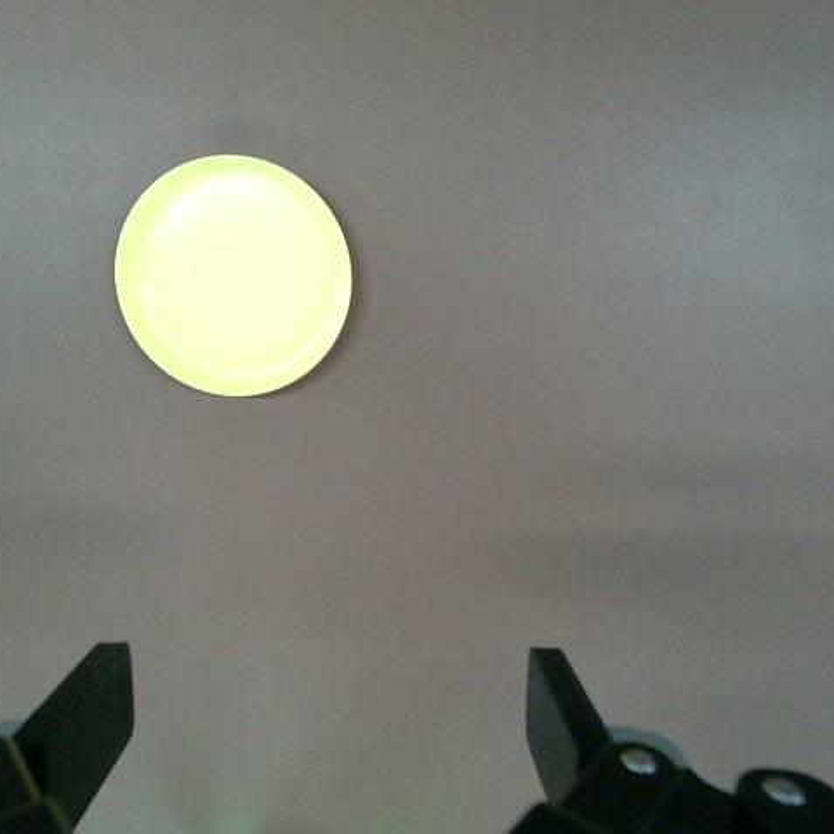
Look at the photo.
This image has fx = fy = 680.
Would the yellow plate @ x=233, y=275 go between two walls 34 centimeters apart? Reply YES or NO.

YES

